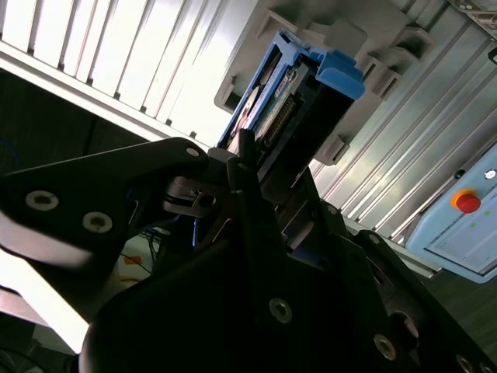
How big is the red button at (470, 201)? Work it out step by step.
Physical span ~ 2.9 cm
Opposite edges: (459, 207), (478, 198)
Span in pixels = sqrt((478 - 459)**2 + (207 - 198)**2) = 21 px
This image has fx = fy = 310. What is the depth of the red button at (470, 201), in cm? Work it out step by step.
Depth = focal length * physical span / span in pixels = 310 * 2.9 / 21 = 42.8 cm
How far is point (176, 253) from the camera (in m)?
1.269
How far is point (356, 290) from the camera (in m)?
0.083
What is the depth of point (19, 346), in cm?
173.5
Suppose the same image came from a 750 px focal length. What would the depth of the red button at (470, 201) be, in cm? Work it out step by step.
Depth = focal length * physical span / span in pixels = 750 * 2.9 / 21 = 103.6 cm
